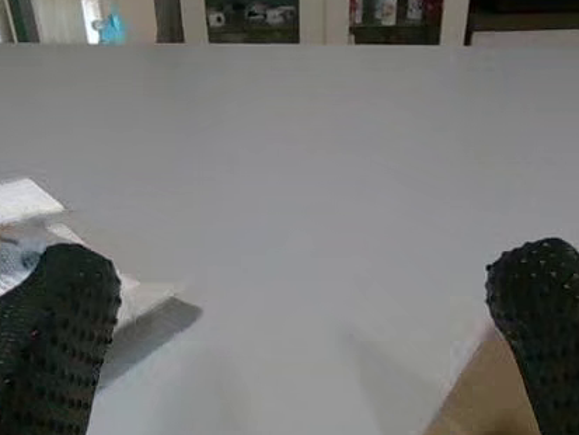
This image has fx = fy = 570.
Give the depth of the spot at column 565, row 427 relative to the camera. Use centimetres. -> Roughly 8.3 centimetres.
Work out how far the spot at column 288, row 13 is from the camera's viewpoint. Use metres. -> Looks like 1.280 metres.
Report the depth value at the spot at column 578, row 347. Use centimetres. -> 8.0 centimetres from the camera.
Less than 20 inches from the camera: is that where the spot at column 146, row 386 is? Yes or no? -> Yes.
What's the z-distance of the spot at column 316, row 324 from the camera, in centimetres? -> I'd say 22.1 centimetres.
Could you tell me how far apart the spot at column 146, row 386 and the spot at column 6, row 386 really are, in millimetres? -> ~137 millimetres
